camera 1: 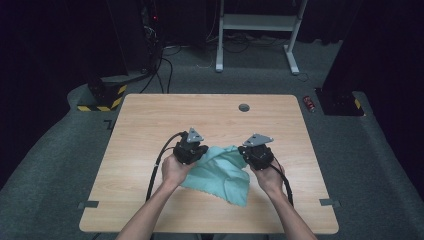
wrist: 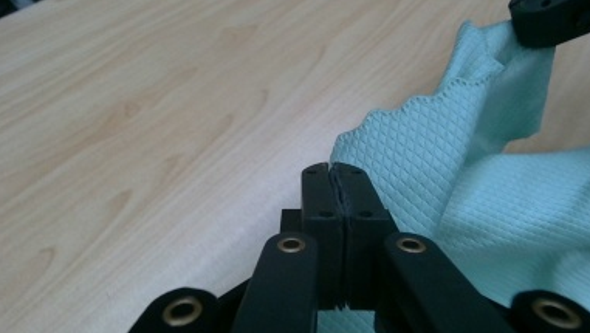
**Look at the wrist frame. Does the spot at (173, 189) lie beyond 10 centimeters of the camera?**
yes

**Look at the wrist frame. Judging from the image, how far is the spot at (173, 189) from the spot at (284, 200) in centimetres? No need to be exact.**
7

